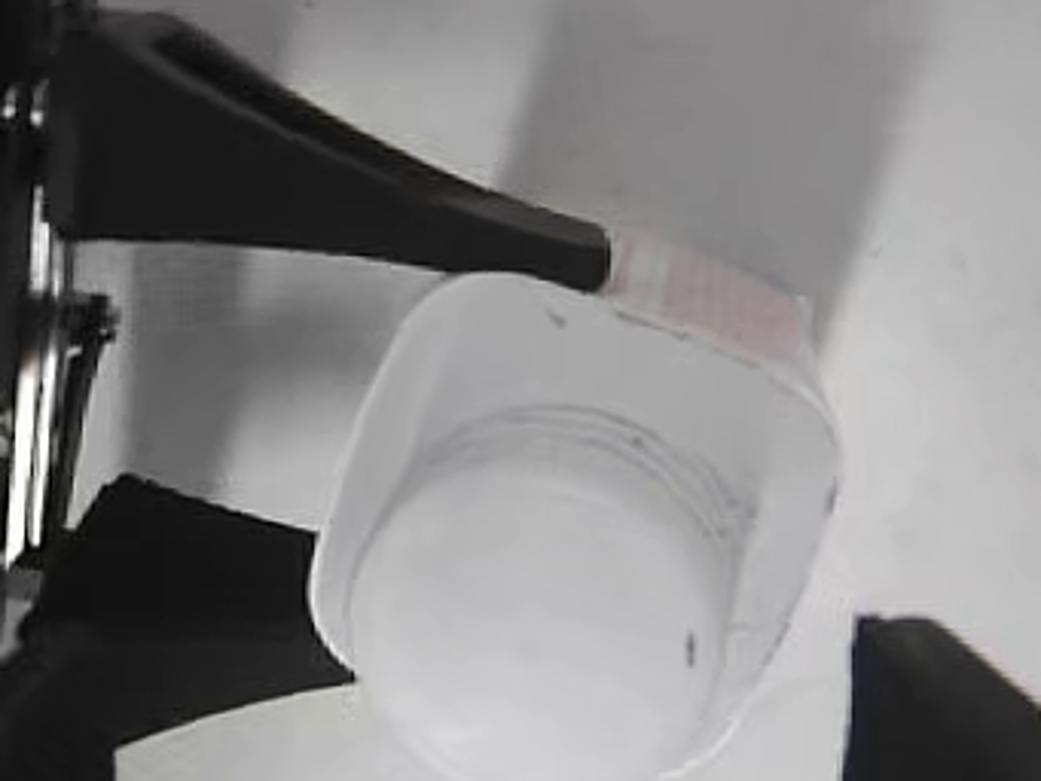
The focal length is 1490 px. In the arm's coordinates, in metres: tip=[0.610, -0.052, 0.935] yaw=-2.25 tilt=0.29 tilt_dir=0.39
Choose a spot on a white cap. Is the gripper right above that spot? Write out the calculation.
White cap: pixel (572, 535)
Spot straight below the gripper: (557, 583)
Error right in the picture ≈ 0.002 m
Error up in the picture ≈ 0.005 m
Picture right, in the arm's axes = (cos(yaw), sin(yaw)) = (cos(-2.25), sin(-2.25)) = (-0.628, -0.778)
Picture up, in the arm's axes = (-sin(yaw), cos(yaw)) = (0.778, -0.628)
Move = error right · picture right + error up · picture up = 0.002 · (-0.628, -0.778) + 0.005 · (0.778, -0.628) = (0.003, -0.005) m
Goal = tip + move = (0.610, -0.052) + (0.003, -0.005) = (0.613, -0.057) m
Length of the move = √(0.003² + (-0.005)²) = 0.006 m
Lined up (within 0.02 m)? 0.006 < 0.02, so yes
